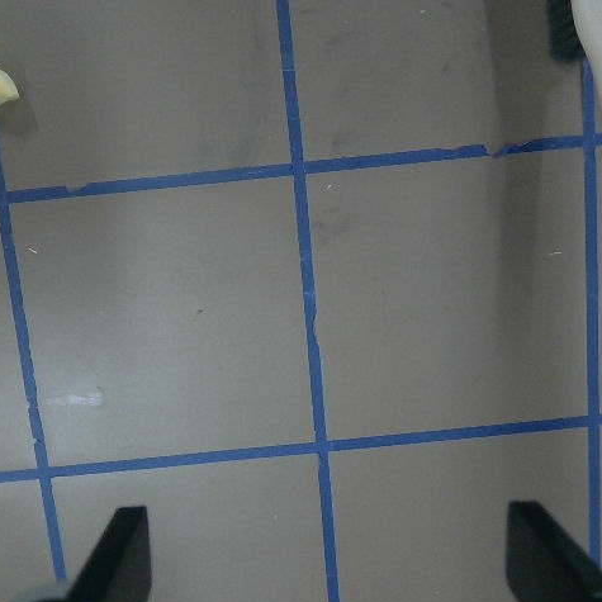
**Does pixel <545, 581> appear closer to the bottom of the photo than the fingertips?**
Yes.

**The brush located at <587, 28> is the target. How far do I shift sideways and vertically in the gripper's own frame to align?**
The gripper should go 20.4 cm right and 23.0 cm up.

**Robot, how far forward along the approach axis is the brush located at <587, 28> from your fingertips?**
Something like 27.5 cm.

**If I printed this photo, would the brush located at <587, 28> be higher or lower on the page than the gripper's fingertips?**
The brush located at <587, 28> is higher in the photo.

